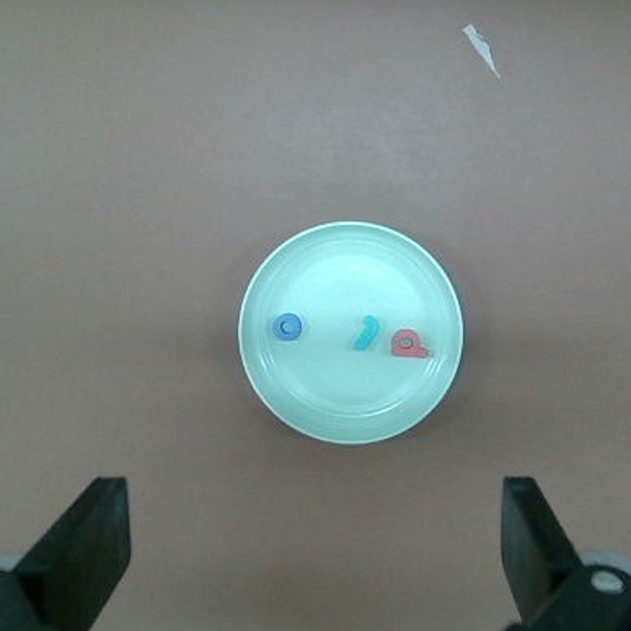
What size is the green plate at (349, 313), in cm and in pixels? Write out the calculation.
Real span ≈ 19.7 cm
Edges: (238, 332), (462, 332)
Span in the image = 462 - 238 = 224 px
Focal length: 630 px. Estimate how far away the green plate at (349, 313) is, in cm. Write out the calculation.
Distance from the camera = focal length × real span / span in the image = 630 × 19.7 / 224 = 55.4 cm
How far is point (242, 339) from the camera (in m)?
0.56
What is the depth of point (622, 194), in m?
0.56
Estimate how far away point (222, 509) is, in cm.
59.3
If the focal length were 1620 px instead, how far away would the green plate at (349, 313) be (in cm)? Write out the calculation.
Distance from the camera = focal length × real span / span in the image = 1620 × 19.7 / 224 = 142.5 cm
